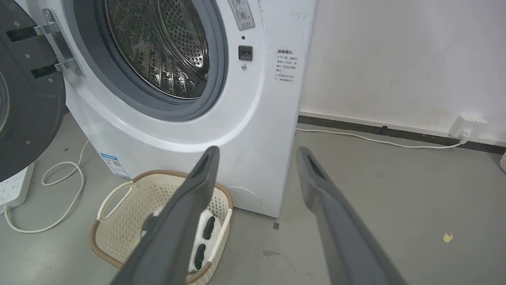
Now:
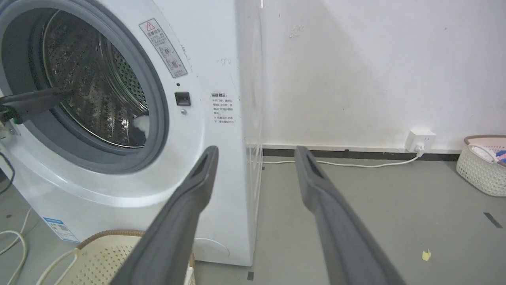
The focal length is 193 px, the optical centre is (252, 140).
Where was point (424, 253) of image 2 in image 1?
[446, 235]
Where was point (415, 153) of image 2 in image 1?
[458, 140]
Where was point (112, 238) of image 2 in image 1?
[160, 176]
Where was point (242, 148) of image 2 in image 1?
[296, 108]
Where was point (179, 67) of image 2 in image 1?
[248, 18]
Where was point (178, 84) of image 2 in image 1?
[243, 37]
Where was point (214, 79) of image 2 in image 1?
[284, 34]
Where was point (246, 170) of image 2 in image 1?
[294, 130]
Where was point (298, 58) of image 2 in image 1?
[352, 20]
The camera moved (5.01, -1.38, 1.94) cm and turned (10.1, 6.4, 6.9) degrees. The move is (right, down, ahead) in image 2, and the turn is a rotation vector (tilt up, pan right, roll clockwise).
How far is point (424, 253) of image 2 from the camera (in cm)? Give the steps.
Same point in image 1: (446, 235)
Lens distortion: too large to triangulate
Depth by eye ≈ 54.1 cm
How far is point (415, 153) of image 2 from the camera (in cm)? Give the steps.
Same point in image 1: (458, 140)
Lens distortion: too large to triangulate
Depth by eye ≈ 86.6 cm
